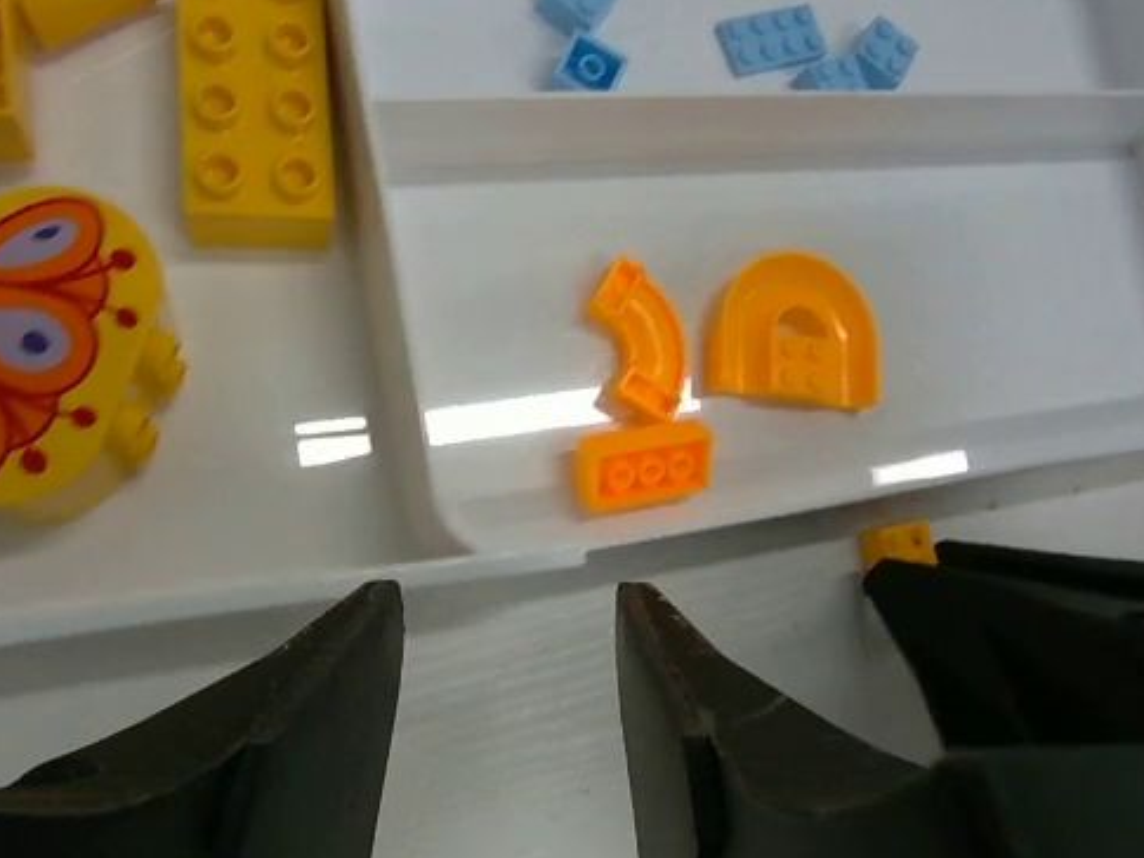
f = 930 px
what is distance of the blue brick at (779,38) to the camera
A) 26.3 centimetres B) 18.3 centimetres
A
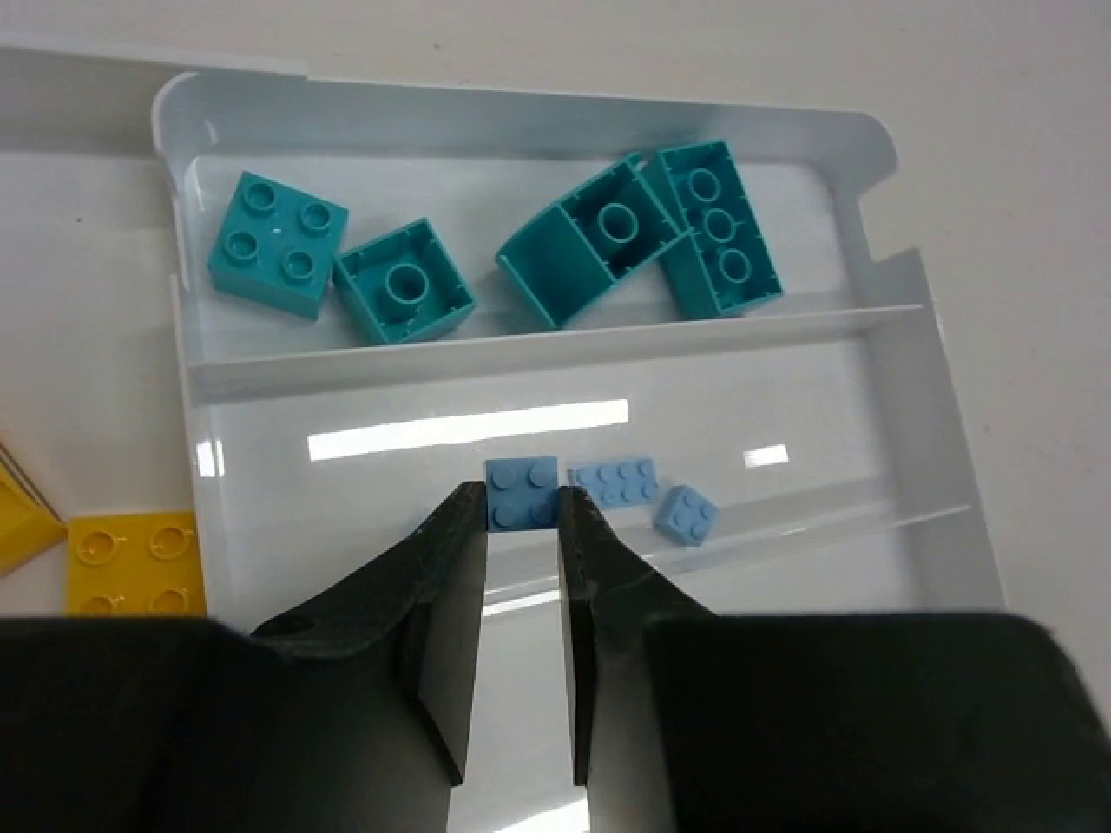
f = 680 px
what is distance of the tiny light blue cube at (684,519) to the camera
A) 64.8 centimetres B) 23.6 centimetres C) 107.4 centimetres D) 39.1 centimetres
B
